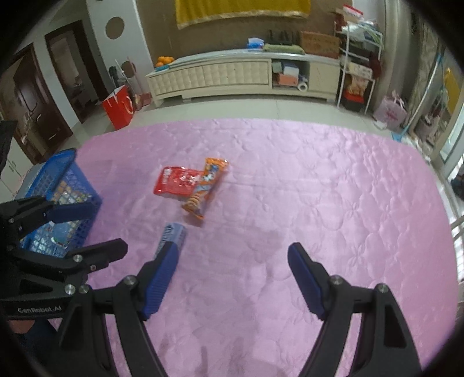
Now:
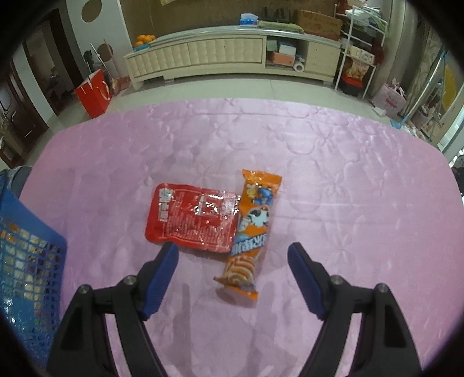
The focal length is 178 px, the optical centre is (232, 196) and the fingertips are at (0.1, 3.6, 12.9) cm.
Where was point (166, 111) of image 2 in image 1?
[185, 127]
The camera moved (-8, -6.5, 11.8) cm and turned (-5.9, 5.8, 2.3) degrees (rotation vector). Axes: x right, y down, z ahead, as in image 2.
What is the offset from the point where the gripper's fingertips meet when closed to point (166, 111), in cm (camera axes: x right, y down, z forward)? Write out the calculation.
Same point in image 1: (185, 127)
Lens distortion: too large to triangulate
Estimated depth ≈ 25.1 cm
Right of the camera ≈ -10.6 cm
Down from the camera ≈ -13.8 cm
Offset = (right, down, depth) - fingertips = (-10.6, -13.8, 25.1) - (0.1, 3.6, 12.9) = (-10.7, -17.4, 12.2) cm
Would the fingertips close on that exact spot? no
